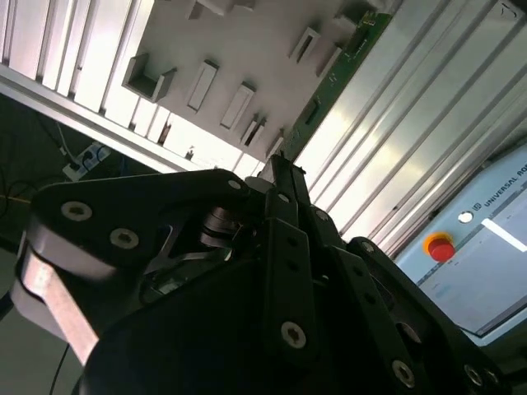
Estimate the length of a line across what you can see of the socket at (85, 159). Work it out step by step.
Actual size ≈ 7.7 cm
Edge pixels: (80, 153), (93, 168)
Size in pixels = √((93 - 80)² + (168 - 153)²) = 20 px
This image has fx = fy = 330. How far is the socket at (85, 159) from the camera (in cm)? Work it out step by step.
Depth = focal length · actual size / size in pixels = 330 · 7.7 / 20 = 127.0 cm
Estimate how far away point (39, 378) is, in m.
1.383
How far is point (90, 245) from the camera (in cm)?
6.8
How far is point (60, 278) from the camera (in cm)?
6.9
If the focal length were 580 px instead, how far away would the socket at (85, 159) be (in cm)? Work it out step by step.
Depth = focal length · actual size / size in pixels = 580 · 7.7 / 20 = 223.3 cm
